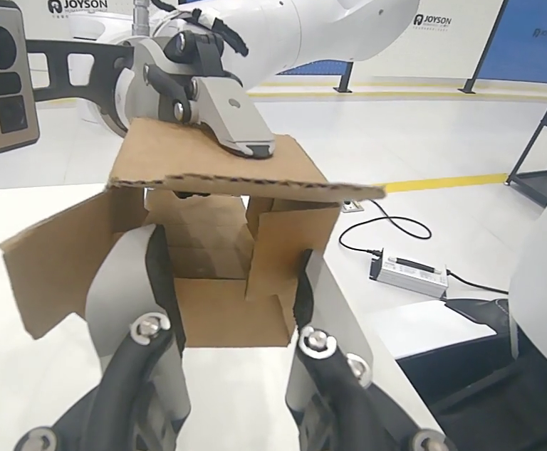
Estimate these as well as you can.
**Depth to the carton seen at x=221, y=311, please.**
Approx. 14 cm

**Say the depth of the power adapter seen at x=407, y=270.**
Approx. 135 cm

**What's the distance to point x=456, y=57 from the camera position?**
Approx. 373 cm

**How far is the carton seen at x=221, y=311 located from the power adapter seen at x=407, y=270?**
Approx. 133 cm

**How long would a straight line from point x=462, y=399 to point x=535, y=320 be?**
Approx. 36 cm

